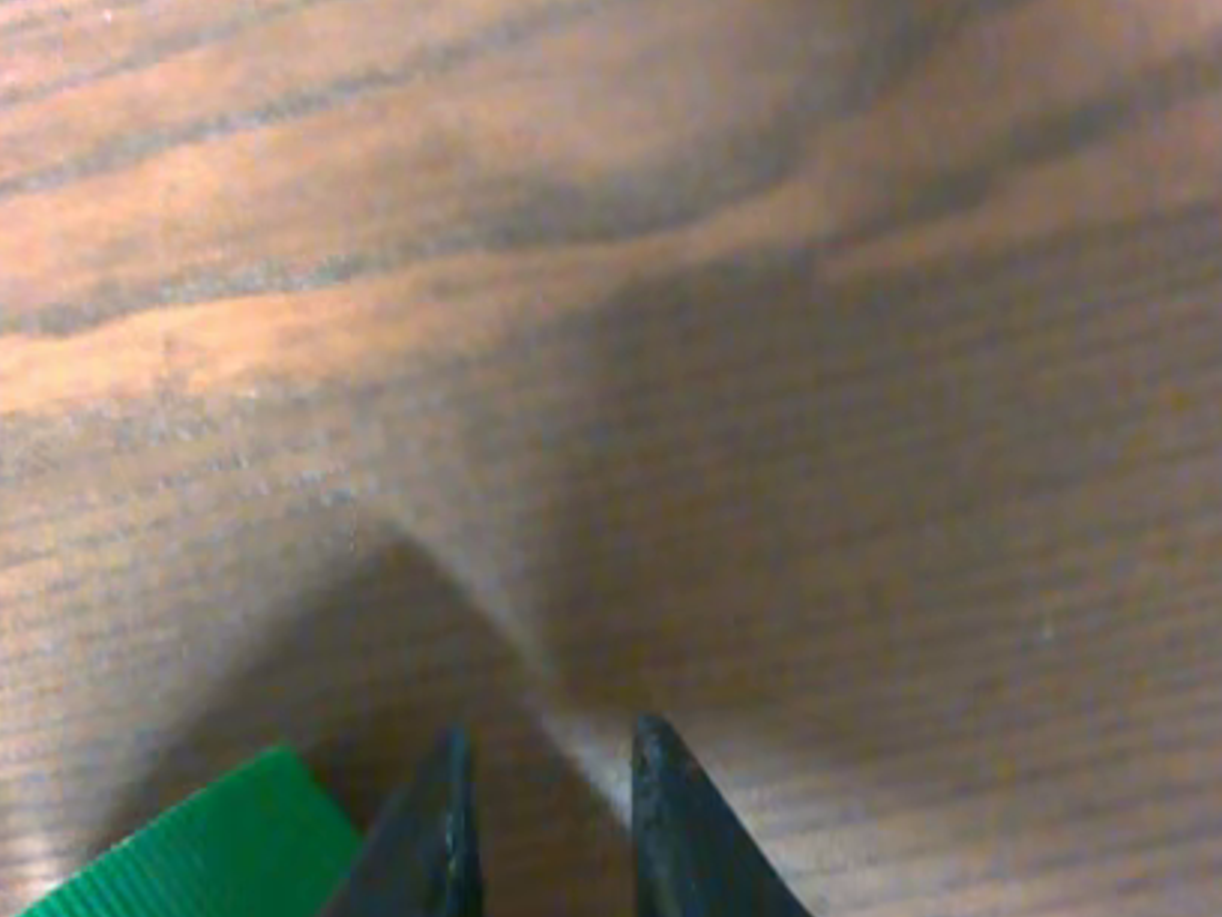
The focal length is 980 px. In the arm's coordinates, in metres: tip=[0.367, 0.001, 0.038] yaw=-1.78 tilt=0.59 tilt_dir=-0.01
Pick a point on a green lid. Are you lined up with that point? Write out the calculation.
Green lid: pixel (193, 903)
Going straight down, the gripper lands at: (576, 743)
Error right in the image ≈ -0.040 m
Error up in the image ≈ -0.015 m
Image right, in the arm's axes = (cos(yaw), sin(yaw)) = (cos(-1.78), sin(-1.78)) = (-0.208, -0.978)
Image up, in the arm's axes = (-sin(yaw), cos(yaw)) = (0.978, -0.208)
Move = error right × image right + error up × image up = -0.040 × (-0.208, -0.978) + (-0.015) × (0.978, -0.208) = (-0.006, 0.042) m
Target = tip + move = (0.367, 0.001) + (-0.006, 0.042) = (0.361, 0.043) m
Length of the move = √((-0.006)² + 0.042²) = 0.042 m
Lined up (within 0.02 m)? 0.042 ≥ 0.02, so no
